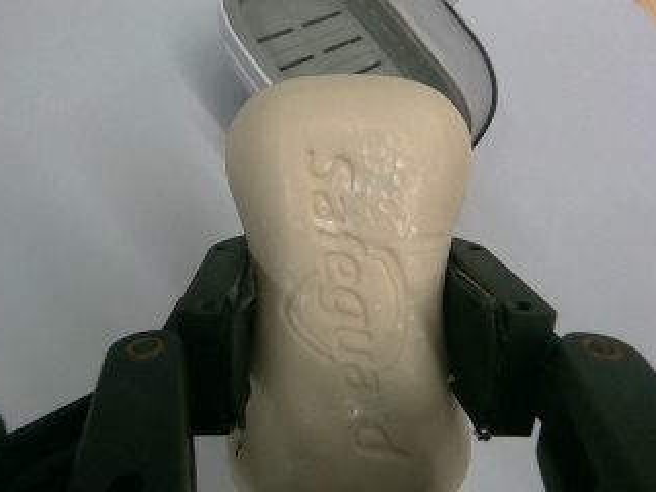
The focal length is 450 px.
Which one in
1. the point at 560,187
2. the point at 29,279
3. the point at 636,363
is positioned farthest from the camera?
the point at 560,187

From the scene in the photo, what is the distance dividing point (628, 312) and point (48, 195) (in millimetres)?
301

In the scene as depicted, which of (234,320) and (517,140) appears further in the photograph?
(517,140)

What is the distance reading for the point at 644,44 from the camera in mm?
282

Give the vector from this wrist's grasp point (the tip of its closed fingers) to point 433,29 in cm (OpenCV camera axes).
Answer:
(4.1, -9.8, 7.7)

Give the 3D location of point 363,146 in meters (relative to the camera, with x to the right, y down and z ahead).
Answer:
(0.006, -0.018, 0.080)

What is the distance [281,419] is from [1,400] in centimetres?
17.2

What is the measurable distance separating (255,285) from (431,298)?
3.4 centimetres

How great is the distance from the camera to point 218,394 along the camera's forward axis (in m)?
0.072

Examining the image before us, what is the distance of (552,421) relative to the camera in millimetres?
69

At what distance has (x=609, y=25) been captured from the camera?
0.280 metres

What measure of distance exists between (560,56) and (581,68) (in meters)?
0.014

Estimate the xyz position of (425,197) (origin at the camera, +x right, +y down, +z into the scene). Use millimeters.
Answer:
(18, -9, 83)

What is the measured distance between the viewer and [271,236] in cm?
8.2

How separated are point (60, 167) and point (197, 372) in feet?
0.600

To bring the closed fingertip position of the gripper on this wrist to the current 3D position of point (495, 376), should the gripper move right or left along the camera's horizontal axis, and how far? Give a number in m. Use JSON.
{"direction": "right", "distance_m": 0.024}

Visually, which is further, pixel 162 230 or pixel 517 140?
pixel 517 140

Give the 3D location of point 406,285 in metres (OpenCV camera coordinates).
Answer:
(0.014, 0.007, 0.082)

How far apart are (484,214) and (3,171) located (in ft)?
0.789

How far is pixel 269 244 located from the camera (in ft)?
0.269

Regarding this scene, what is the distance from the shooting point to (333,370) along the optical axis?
8.0 cm

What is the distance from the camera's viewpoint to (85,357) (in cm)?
19.4

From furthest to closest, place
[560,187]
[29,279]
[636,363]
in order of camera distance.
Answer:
[560,187] → [29,279] → [636,363]

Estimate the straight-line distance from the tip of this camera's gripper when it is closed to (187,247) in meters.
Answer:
0.121

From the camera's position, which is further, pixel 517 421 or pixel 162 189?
pixel 162 189

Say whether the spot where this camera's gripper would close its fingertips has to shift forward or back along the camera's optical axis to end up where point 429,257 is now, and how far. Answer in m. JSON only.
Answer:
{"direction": "back", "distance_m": 0.028}

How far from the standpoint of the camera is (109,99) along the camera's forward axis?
0.218m
